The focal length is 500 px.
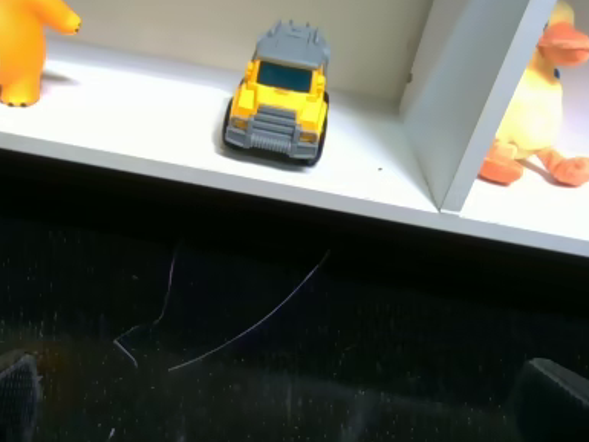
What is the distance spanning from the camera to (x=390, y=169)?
13.46 inches

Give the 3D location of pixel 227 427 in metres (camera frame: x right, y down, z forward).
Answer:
(-0.036, 0.110, 0.258)

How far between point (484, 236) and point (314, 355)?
0.128 m

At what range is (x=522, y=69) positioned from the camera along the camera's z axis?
27.0 cm

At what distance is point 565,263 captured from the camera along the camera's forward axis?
0.492 meters

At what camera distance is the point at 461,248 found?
0.479m

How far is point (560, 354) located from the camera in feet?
1.239

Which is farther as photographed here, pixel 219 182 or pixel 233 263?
pixel 233 263

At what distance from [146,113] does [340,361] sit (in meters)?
0.213

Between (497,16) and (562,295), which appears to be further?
(562,295)

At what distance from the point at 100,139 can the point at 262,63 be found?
10.8 cm

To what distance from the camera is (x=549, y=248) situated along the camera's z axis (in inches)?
12.38

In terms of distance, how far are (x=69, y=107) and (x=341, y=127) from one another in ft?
0.648

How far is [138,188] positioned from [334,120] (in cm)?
18.6

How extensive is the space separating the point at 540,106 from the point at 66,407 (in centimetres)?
36.2

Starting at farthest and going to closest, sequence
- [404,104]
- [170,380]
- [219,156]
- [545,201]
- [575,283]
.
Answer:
1. [575,283]
2. [404,104]
3. [545,201]
4. [219,156]
5. [170,380]

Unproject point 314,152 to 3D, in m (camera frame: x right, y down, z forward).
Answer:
(0.011, -0.041, 0.299)

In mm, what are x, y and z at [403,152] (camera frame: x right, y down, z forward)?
(78, -50, 371)

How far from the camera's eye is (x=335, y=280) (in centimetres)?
39.3

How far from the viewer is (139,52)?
1.456 ft

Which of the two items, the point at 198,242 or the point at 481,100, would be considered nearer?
the point at 481,100

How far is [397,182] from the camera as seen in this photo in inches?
12.90

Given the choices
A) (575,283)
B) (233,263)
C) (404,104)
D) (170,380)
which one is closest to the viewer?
(170,380)
